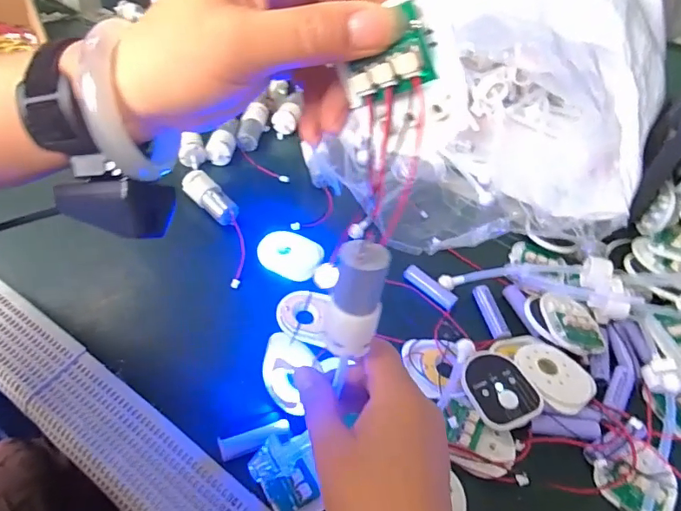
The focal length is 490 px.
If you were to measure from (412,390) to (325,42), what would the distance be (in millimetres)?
176

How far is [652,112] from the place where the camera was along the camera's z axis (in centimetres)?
48.7

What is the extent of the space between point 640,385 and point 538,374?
83 millimetres

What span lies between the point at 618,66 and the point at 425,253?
0.227 m

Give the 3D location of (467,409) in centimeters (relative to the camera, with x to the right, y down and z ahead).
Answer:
(9.3, 11.5, 37.3)

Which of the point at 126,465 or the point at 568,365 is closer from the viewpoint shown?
the point at 126,465

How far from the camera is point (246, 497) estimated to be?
31.4 cm

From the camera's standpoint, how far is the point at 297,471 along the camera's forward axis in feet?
1.053

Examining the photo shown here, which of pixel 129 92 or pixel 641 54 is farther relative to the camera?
pixel 641 54

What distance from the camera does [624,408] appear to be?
39.3 centimetres

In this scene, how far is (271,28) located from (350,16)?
28 mm

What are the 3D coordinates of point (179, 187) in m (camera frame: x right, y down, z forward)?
(-0.161, -0.067, 0.469)

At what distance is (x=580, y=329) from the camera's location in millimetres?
416

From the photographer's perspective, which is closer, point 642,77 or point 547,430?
point 547,430

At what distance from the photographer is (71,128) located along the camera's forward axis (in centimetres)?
21.5

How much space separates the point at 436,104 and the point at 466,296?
0.297 meters

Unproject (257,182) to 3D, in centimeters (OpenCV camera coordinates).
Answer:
(-9.2, -8.0, 52.2)

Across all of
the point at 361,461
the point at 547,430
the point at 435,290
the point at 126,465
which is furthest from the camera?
the point at 435,290

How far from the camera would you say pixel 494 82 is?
0.555 metres

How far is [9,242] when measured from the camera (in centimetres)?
47.1

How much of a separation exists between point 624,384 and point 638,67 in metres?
0.289

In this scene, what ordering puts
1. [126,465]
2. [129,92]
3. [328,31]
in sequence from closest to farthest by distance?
[328,31] → [129,92] → [126,465]

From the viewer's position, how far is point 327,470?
0.795ft
